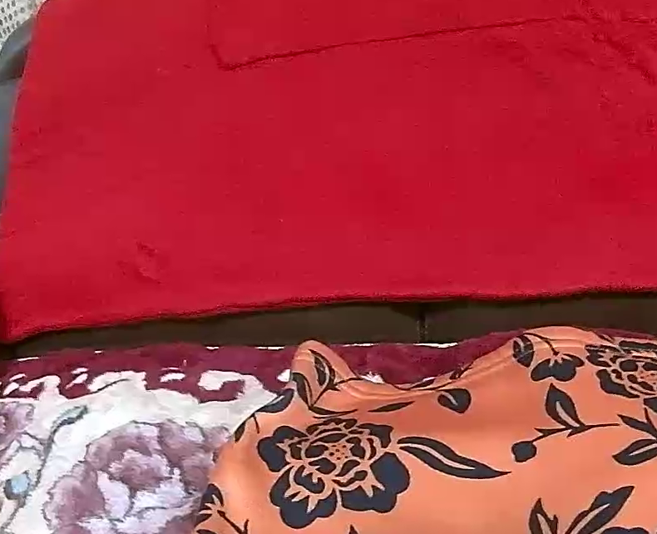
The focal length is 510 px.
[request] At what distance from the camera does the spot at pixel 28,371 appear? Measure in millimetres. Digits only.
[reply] 458
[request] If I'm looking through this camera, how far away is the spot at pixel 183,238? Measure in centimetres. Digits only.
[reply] 46.8
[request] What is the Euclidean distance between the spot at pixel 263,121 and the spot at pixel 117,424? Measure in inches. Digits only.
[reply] 11.6
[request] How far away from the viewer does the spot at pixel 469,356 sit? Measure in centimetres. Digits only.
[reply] 34.8
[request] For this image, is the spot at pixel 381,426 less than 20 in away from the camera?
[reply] Yes.
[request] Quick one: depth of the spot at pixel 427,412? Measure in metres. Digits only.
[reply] 0.253
